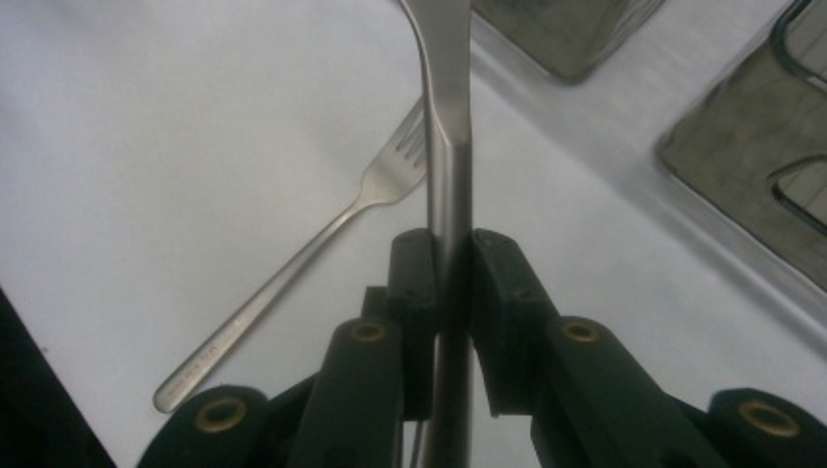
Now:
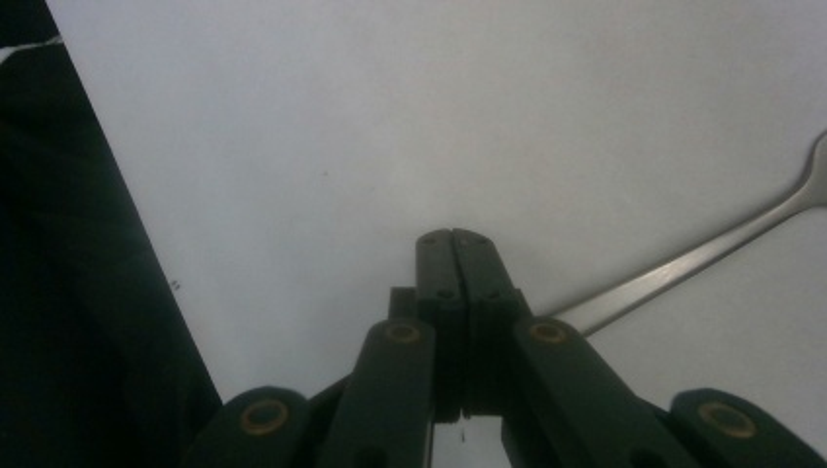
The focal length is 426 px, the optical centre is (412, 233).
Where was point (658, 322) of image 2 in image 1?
[311, 286]
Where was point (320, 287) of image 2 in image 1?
[131, 323]
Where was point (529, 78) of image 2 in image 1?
[221, 178]
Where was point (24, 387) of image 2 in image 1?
out of view
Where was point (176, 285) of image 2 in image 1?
[46, 349]
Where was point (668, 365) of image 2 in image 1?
[322, 308]
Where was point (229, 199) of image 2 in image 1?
[71, 289]
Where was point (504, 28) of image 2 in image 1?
[204, 155]
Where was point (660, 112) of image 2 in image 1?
[289, 176]
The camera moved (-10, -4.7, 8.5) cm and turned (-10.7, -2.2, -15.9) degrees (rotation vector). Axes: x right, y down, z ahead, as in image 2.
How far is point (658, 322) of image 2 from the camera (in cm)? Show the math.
Same point in image 1: (311, 286)
Lens distortion: small
With the camera's turn undone = (311, 286) rotated by (10.7, 2.2, 15.9) degrees = (328, 180)
Parallax in x = 328 - 658 = -330 px
Pixels from centre = 328 - 412 = -84 px
Depth = (focal length · move right - pixels from centre · move ahead) / parallax = (426 · (-10) - (-84) · 8.5) / (-330) = (-4260 - (-714)) / (-330) = -3546 / (-330) = 10.7 cm
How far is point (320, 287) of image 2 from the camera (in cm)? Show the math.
Same point in image 1: (131, 323)
Lens distortion: small
With the camera's turn undone = (131, 323) rotated by (10.7, 2.2, 15.9) degrees = (152, 167)
Parallax in x = 152 - 320 = -168 px
Pixels from centre = 152 - 412 = -260 px
Depth = (focal length · move right - pixels from centre · move ahead) / parallax = (426 · (-10) - (-260) · 8.5) / (-168) = (-4260 - (-2210)) / (-168) = -2050 / (-168) = 12.2 cm
